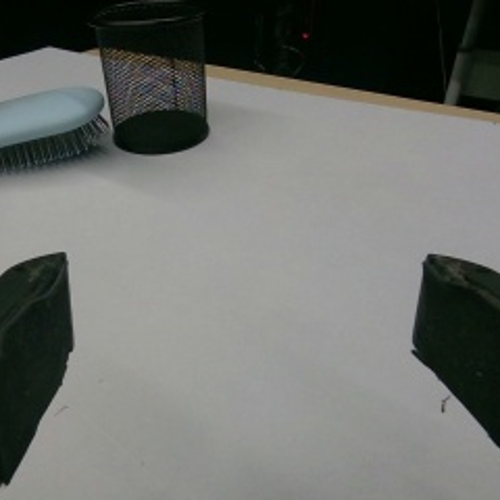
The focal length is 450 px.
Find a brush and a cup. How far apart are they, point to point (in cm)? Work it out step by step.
Brush: at (34, 130), depth ≈ 32.3 cm
Cup: at (151, 32), depth ≈ 30.7 cm
Gap across the image ≈ 10.6 cm
Depth gap = 32.3 - 30.7 = 1.6 cm
Total distance = √(gap across the image² + depth gap²) = √(10.6² + 1.6²) = 10.7 cm
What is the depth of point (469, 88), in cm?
148.0
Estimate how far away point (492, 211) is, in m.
0.274
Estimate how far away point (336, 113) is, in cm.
40.8
